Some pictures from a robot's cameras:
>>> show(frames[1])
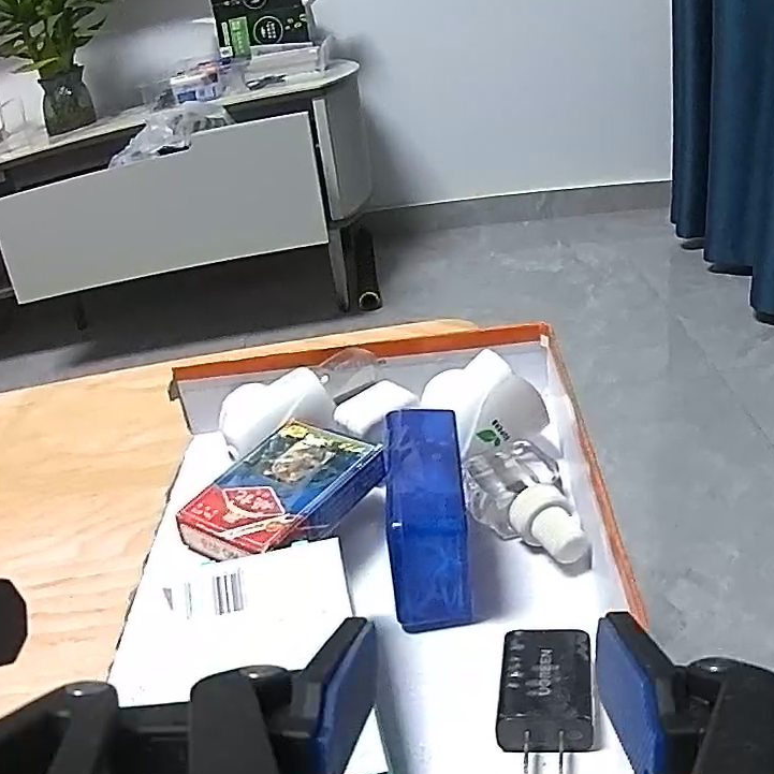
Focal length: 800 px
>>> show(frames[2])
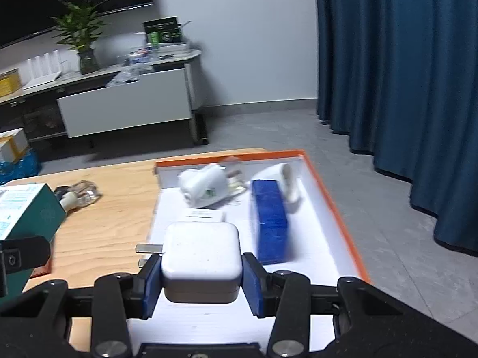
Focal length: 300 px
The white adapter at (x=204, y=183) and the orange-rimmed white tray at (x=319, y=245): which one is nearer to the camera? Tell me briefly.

Pretty sure it's the orange-rimmed white tray.

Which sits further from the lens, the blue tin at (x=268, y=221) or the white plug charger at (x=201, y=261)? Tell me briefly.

My answer is the blue tin.

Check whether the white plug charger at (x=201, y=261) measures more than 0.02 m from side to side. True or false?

True

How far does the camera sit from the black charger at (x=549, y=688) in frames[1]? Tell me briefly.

The depth is 0.310 m.

